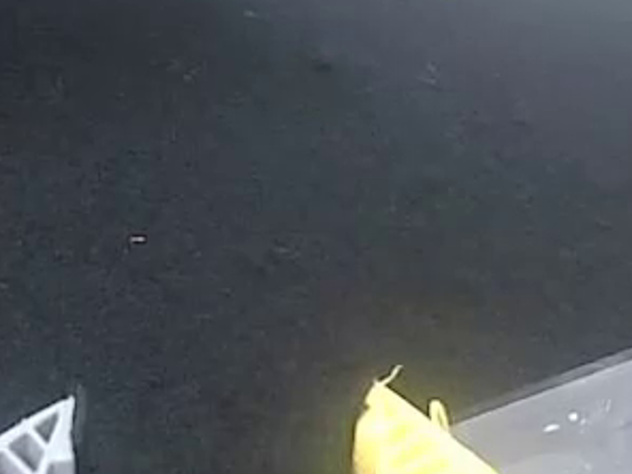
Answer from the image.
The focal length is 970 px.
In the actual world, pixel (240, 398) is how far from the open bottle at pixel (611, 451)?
~92 millimetres
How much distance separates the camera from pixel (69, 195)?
~271 millimetres
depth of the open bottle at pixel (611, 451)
~248 millimetres
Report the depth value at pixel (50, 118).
~291 millimetres
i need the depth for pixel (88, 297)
~246 millimetres
